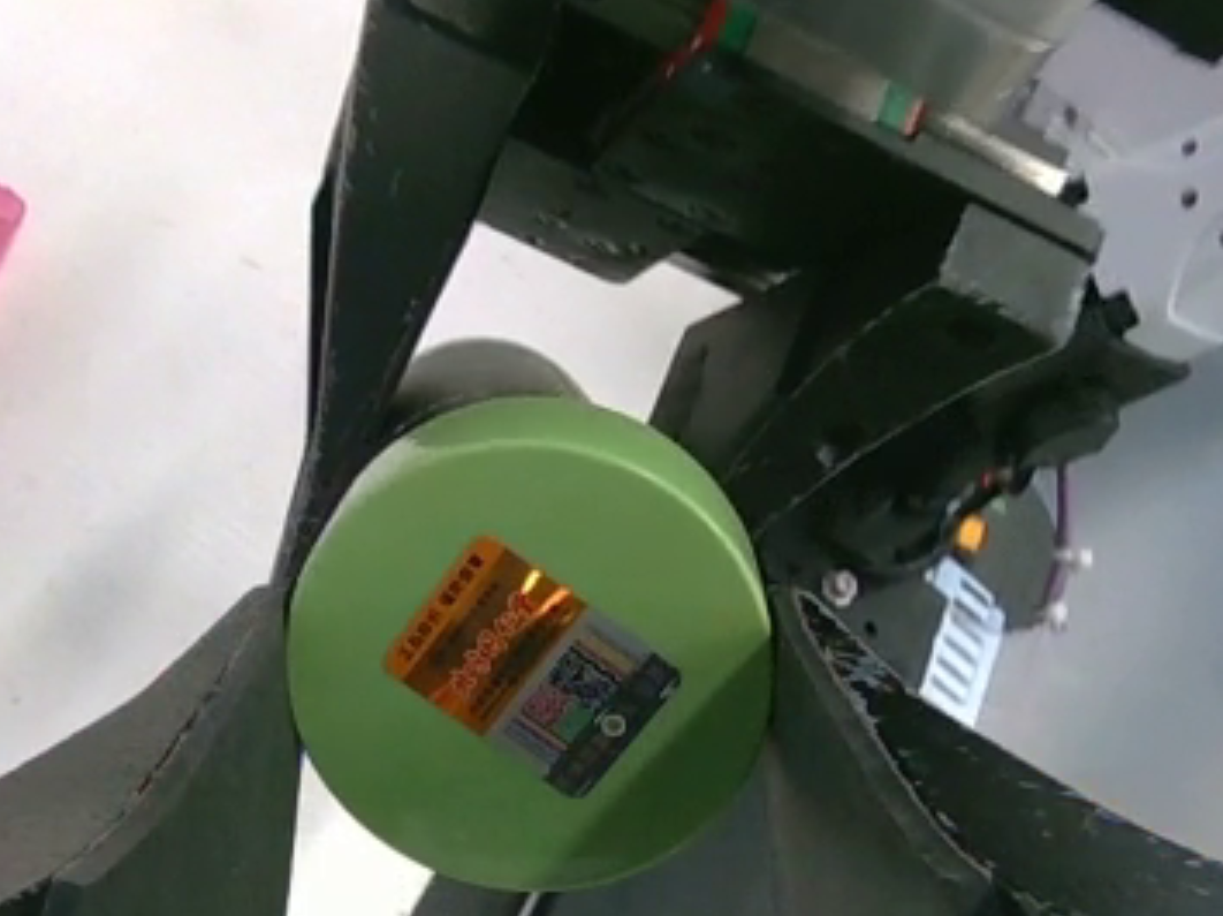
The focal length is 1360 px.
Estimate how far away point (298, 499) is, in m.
0.228
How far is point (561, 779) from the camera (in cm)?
13.8
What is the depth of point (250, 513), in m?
0.442
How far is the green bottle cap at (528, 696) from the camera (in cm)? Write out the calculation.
Actual size ~ 5.1 cm
Edges: (528, 399), (528, 890)
Apparent size = 890 - 399 = 491 px
Distance = focal length * actual size / apparent size = 1360 * 5.1 / 491 = 14.1 cm
